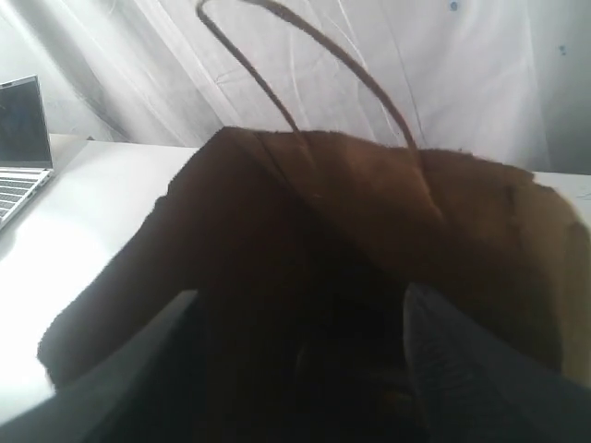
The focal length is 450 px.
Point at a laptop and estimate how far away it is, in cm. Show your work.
Pixel: (25, 154)
Edges: (26, 77), (26, 204)
Size in pixels = 204 - 77 = 127 px
Real size ≈ 25.5 cm
Depth = focal length · real size / size in pixels = 450 · 25.5 / 127 = 90.4 cm
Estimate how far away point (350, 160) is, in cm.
22.6
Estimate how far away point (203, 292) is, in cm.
29.3
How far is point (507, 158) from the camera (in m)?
0.583
